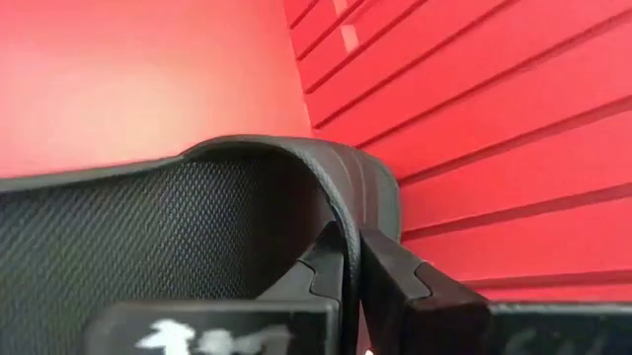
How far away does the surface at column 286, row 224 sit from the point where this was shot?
14.3 centimeters
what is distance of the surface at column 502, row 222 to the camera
15.6 centimeters
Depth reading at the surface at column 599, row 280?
12.9 centimeters
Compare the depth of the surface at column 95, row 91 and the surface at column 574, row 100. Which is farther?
The surface at column 95, row 91
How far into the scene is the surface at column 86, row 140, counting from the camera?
15.5 centimeters
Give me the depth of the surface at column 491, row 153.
15.9 centimeters
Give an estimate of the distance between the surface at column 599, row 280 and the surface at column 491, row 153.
6.8 centimeters
